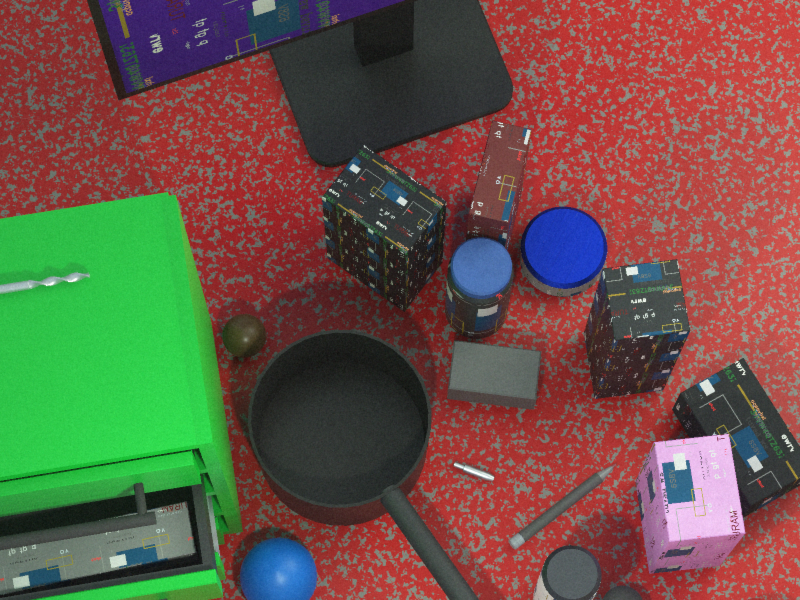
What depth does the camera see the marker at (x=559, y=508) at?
6.8 feet or so.
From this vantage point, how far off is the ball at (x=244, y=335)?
Close to 6.8 feet.
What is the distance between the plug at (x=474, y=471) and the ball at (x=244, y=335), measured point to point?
It comes to 0.8 feet.
